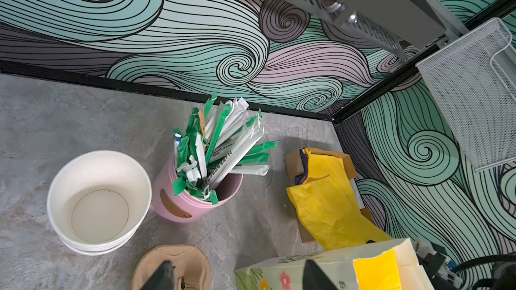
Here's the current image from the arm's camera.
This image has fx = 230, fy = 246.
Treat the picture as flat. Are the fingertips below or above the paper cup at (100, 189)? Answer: below
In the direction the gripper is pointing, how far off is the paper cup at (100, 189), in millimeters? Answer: 175
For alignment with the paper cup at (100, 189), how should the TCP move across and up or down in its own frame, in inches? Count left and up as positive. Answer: [6.9, -3.8]
